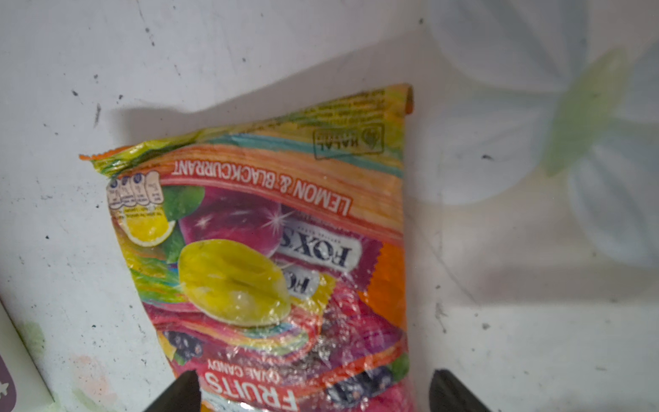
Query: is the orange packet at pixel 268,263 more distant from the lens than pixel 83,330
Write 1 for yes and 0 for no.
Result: 0
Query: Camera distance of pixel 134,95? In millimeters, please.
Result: 124mm
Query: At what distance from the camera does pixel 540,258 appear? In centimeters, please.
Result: 9.9cm
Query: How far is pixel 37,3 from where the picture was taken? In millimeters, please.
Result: 123mm
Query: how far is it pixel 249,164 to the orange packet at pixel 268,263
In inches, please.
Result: 1.3in
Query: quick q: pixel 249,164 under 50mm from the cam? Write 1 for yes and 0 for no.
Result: 0
